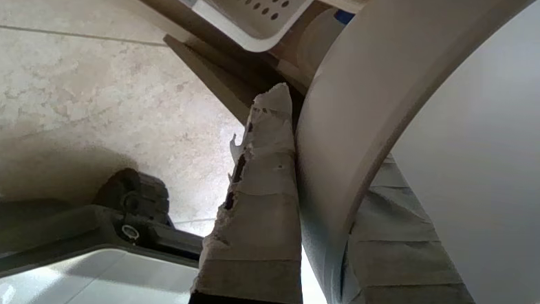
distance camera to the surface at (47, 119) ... 0.631 m
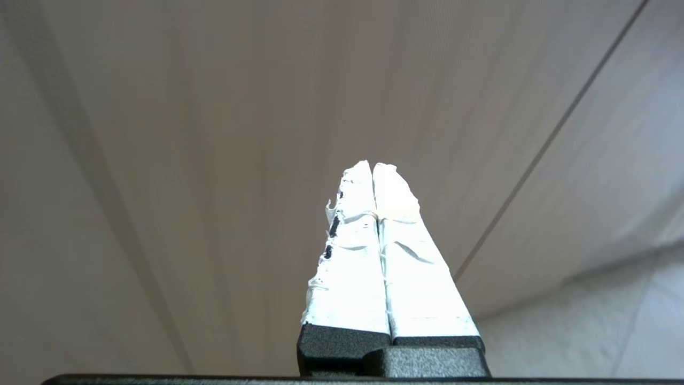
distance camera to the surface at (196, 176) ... 0.253 m
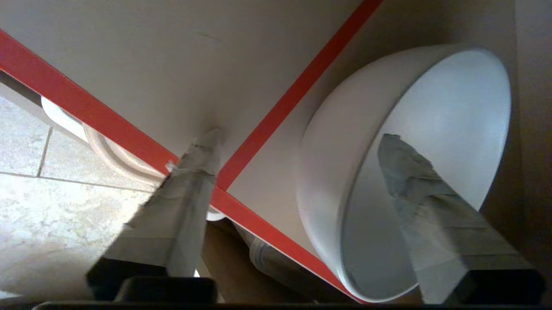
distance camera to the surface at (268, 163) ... 0.141 m
